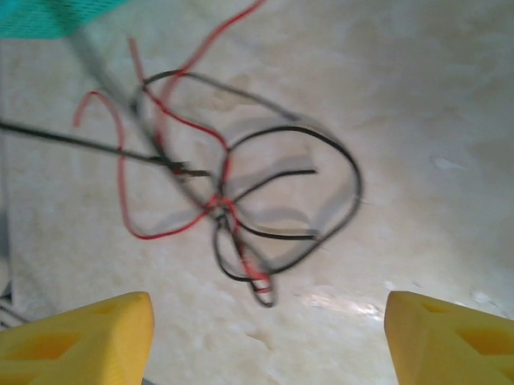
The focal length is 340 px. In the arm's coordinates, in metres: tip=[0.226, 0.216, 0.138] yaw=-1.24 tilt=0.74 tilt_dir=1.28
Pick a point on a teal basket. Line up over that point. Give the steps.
Teal basket: pixel (42, 3)
Going straight down, the gripper lands at: (401, 232)
Offset right in the image ≈ -0.288 m
Offset up in the image ≈ 0.183 m
Image right, in the arm's axes = (cos(yaw), sin(yaw)) = (cos(-1.24), sin(-1.24)) = (0.325, -0.946)
Image up, in the arm's axes = (-sin(yaw), cos(yaw)) = (0.946, 0.325)
Move = offset right * image right + offset up * image up = -0.288 * (0.325, -0.946) + 0.183 * (0.946, 0.325) = (0.080, 0.332) m
Goal = tip + move = (0.226, 0.216) + (0.080, 0.332) = (0.306, 0.548) m
Length of the move = sqrt(0.080^2 + 0.332^2) = 0.342 m
Lined up to begin with (within 0.02 m)? 0.342 >= 0.02, so no
